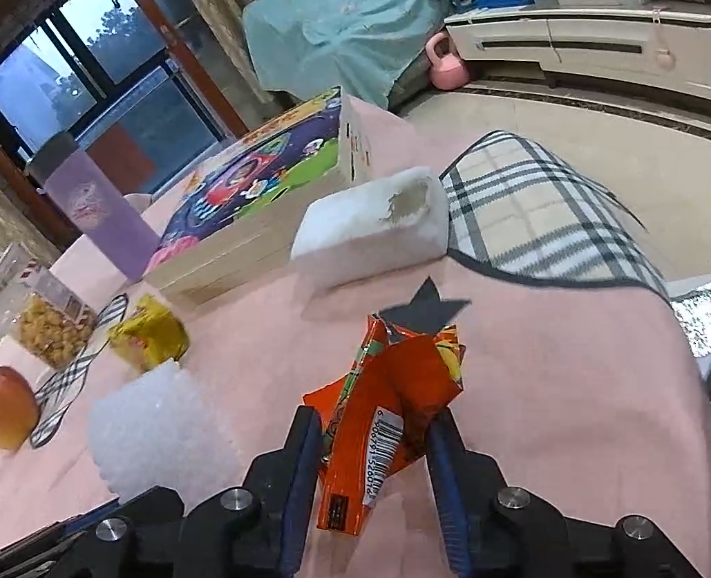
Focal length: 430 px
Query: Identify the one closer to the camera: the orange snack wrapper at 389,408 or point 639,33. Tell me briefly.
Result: The orange snack wrapper at 389,408, by the look of it.
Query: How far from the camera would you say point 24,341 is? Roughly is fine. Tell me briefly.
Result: 15 in or so.
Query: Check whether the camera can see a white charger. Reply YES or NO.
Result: NO.
